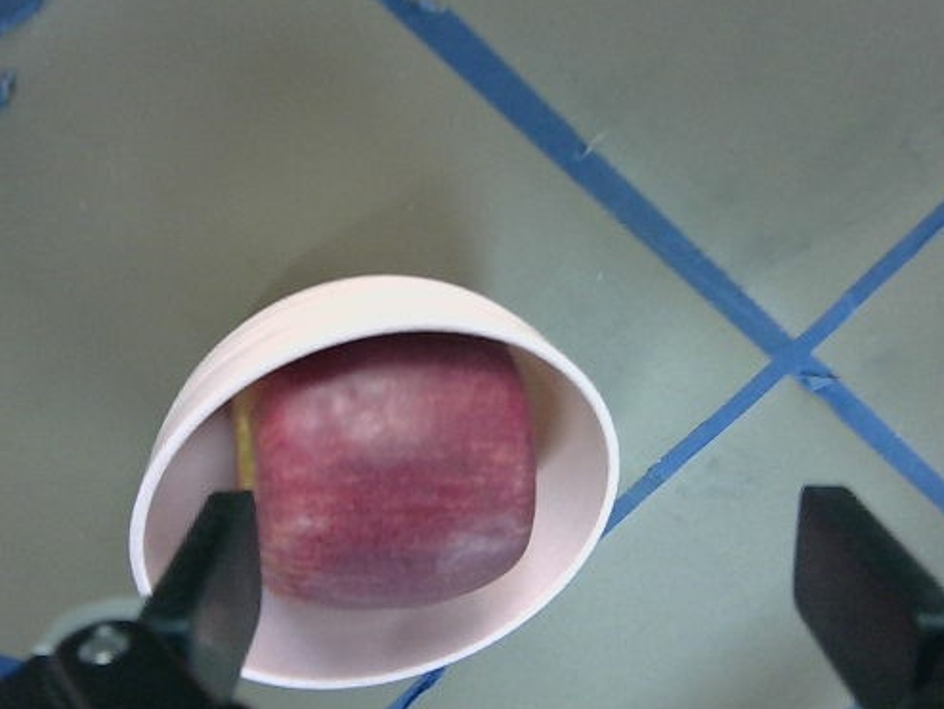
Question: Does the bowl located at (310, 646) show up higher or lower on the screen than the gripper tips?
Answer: lower

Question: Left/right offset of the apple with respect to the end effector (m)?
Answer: left: 0.027 meters

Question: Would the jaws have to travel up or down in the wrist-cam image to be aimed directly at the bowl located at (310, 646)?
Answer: down

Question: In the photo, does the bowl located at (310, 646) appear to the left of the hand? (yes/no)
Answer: yes

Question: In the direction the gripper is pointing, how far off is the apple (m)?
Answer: 0.030 meters

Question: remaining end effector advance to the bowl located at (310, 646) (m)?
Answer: 0.068 meters

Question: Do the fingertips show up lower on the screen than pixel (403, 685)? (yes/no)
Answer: no

